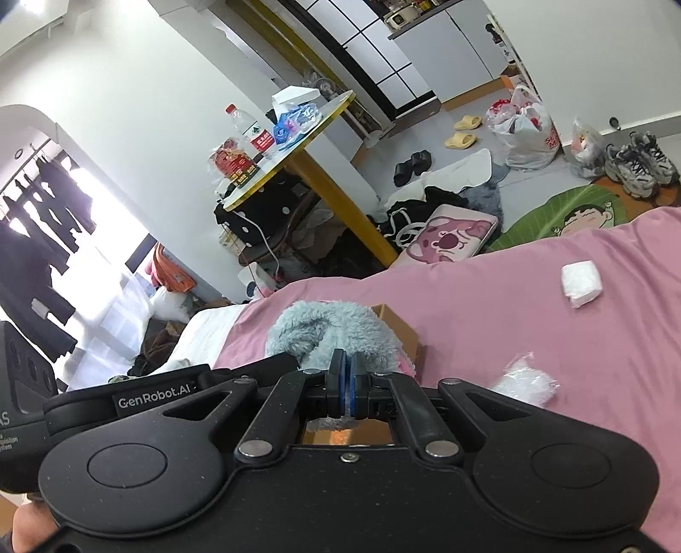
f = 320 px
### What depth would a depth sensor at the camera report for the white folded cloth near (581,284)? Answer in a sentence.
The distance from the camera to the white folded cloth near (581,284) is 26.5 cm.

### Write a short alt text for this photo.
A black gripper reaches over a pink-covered bed in a cluttered room with a yellow-edged table and shoes on the floor.

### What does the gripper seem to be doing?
It seems to be handling a fluffy grey-blue item at a cardboard box on the bed.

### distance from the white folded cloth near (581,284) to the point at (512,373)? Answer in a sentence.
The segment joining the white folded cloth near (581,284) and the point at (512,373) has a length of 11.9 cm.

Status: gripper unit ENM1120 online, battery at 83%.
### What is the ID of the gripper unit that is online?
The gripper unit's ID is ENM1120.

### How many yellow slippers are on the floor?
Two

### camera to the point at (196,337) distance pls
Answer in a sentence.
Seen from the camera, the point at (196,337) lies at a depth of 109.5 cm.

### How far apart, point to point, are the point at (201,28) and the point at (157,62)? Answer in a sentence.
The Euclidean distance from the point at (201,28) to the point at (157,62) measures 31.4 cm.

